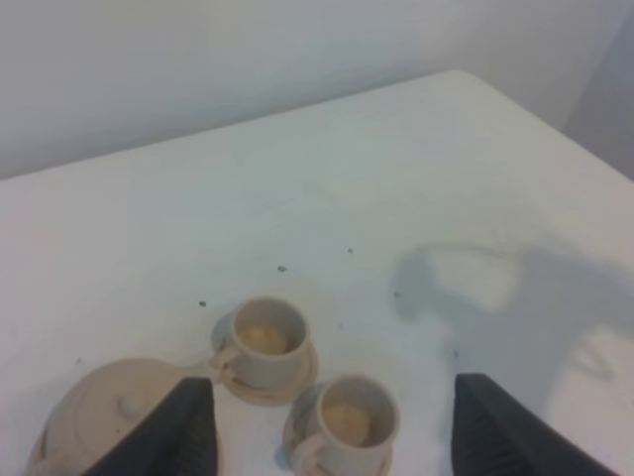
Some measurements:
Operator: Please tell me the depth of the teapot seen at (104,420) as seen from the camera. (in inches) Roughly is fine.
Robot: Approx. 12in.
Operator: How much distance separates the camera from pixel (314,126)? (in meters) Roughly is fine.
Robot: Approx. 0.65m.
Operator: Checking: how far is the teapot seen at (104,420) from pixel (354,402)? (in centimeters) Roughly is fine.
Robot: Approx. 17cm.
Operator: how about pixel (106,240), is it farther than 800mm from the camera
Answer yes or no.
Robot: No.
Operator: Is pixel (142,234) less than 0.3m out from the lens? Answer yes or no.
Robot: No.
